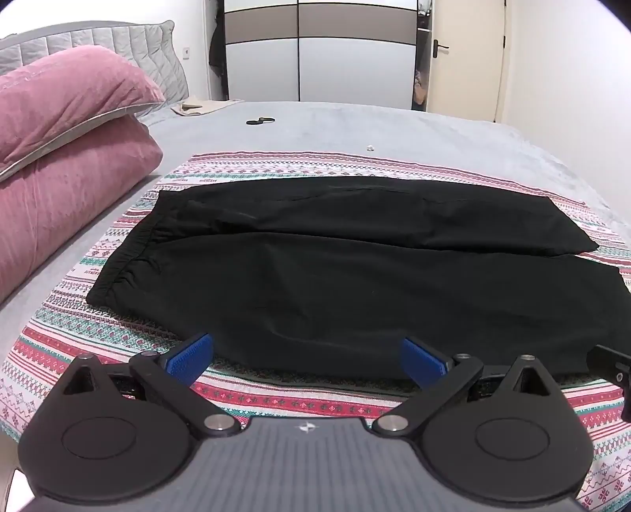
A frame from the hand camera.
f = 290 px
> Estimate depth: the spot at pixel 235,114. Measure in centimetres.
109.3 centimetres.
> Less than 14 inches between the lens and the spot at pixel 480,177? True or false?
False.
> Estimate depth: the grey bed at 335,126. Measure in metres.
0.858 metres.
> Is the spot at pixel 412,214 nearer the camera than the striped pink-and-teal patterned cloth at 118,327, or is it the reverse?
The striped pink-and-teal patterned cloth at 118,327.
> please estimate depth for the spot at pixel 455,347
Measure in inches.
9.1 inches.
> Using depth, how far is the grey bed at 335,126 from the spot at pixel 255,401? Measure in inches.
34.4 inches.
